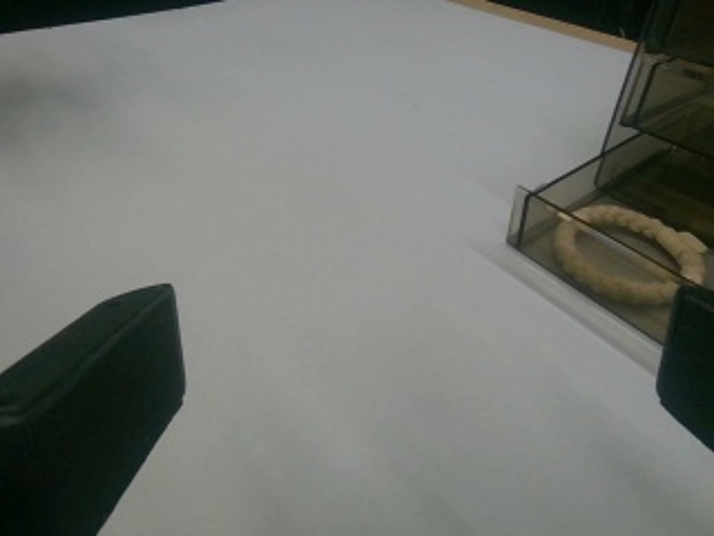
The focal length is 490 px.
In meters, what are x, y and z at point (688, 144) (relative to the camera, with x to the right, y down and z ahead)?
(0.142, -0.053, 0.204)

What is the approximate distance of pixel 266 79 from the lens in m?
0.376

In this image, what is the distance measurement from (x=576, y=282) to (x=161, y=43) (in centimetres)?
42.3

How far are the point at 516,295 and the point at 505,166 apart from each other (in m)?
0.103

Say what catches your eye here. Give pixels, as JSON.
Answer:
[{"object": "ring", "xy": [625, 255]}]

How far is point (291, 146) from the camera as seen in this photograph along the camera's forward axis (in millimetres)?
292

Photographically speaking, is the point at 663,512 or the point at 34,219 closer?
the point at 663,512

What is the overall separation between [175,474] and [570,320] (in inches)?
5.77

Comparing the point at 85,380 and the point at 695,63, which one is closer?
the point at 85,380

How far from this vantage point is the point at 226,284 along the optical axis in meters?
0.202

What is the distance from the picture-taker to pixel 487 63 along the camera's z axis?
39.0cm

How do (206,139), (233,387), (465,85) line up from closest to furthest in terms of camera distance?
(233,387) → (206,139) → (465,85)

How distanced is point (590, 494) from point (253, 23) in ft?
1.649

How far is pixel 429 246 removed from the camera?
0.219 meters

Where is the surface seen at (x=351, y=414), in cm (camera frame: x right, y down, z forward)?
(-0.2, 4.7, 15.6)

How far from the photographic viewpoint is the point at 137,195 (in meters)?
0.254

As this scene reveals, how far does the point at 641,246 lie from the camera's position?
0.211 metres

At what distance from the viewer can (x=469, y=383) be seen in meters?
0.164
